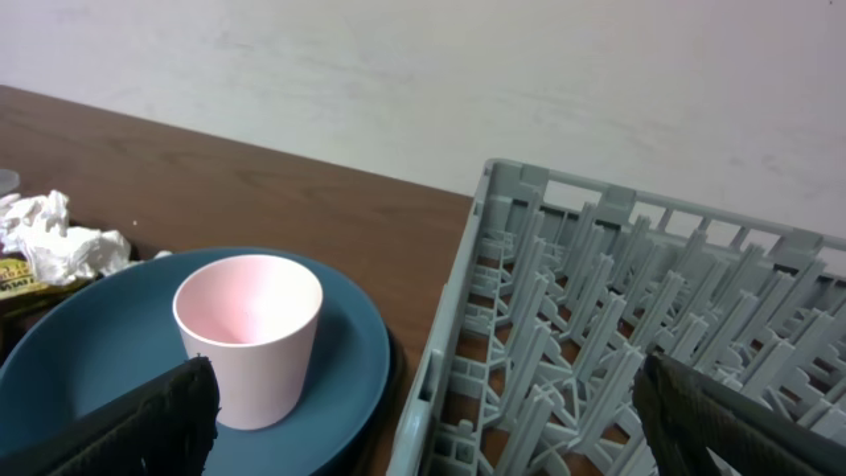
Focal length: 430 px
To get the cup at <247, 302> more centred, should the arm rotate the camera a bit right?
no

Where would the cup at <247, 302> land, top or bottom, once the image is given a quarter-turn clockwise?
top

